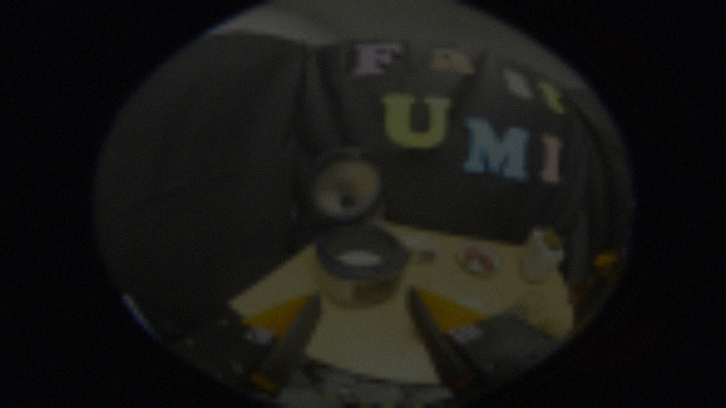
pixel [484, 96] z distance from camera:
24.1 inches
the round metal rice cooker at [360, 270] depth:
15.5 inches
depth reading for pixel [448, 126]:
29.6 inches
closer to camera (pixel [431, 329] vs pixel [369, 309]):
Pixel [431, 329]
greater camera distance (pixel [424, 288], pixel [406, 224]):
Pixel [406, 224]
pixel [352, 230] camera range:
22.7 inches
